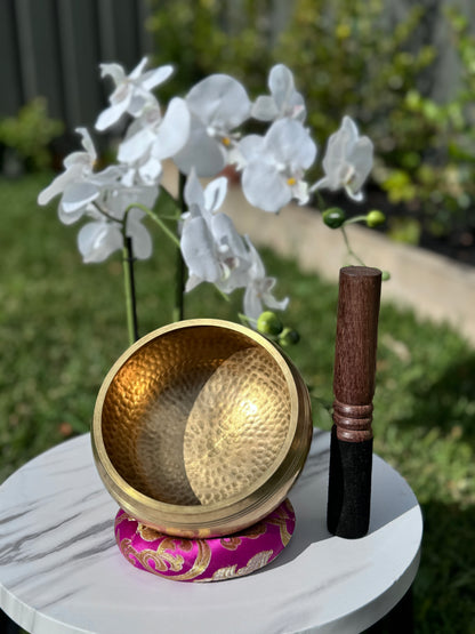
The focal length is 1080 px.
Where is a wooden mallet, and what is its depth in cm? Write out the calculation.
Location: (354, 401)
Opposite edges: (347, 536), (361, 266)
Span in pixels = sqrt((361 - 347)^2 + (536 - 266)^2) = 270 px
Physical span: about 18.0 cm
Distance = focal length * physical span / span in pixels = 1080 * 18.0 / 270 = 72.0 cm
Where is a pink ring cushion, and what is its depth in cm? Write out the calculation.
Location: (204, 550)
Opposite edges: (122, 554), (289, 540)
Span in pixels = sqrt((289 - 122)^2 + (554 - 540)^2) = 168 px
Physical span: about 11.1 cm
Distance = focal length * physical span / span in pixels = 1080 * 11.1 / 168 = 71.4 cm
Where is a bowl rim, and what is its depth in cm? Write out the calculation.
Location: (169, 508)
Opposite edges: (114, 497), (274, 346)
Span in pixels = sqrt((274 - 114)^2 + (497 - 346)^2) = 220 px
Physical span: about 14.3 cm
Distance = focal length * physical span / span in pixels = 1080 * 14.3 / 220 = 70.2 cm
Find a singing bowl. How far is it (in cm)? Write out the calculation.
Location: (201, 428)
Opposite edges: (114, 497), (286, 358)
Span in pixels = sqrt((286 - 114)^2 + (497 - 358)^2) = 221 px
Physical span: about 15.2 cm
Distance = focal length * physical span / span in pixels = 1080 * 15.2 / 221 = 74.3 cm
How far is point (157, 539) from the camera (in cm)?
72.1
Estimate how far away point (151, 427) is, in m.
0.758
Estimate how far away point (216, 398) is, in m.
0.767
